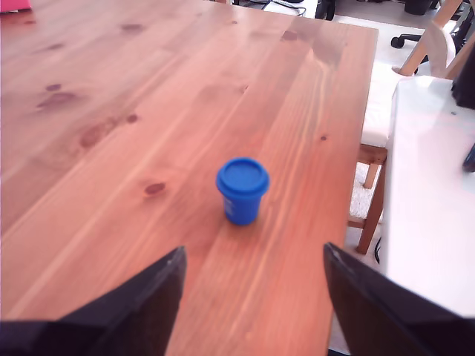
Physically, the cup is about 5 centimetres in length.
